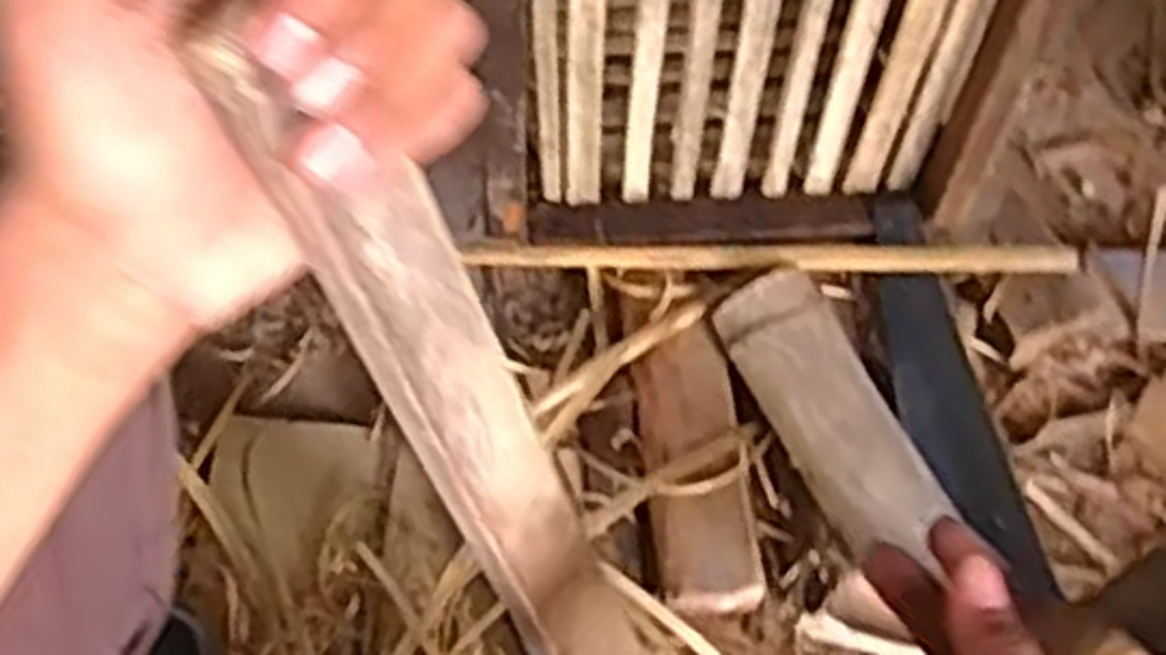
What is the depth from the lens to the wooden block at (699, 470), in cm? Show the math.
Edge pixels: (673, 335), (719, 617)
Actual size parallel to the image plane ~ 16.9 cm
Size in the image = sqrt((719 - 673)**2 + (617 - 335)**2) = 286 px
Focal length ~ 1380 px
Depth = focal length * actual size / size in the image = 1380 * 16.9 / 286 = 81.5 cm
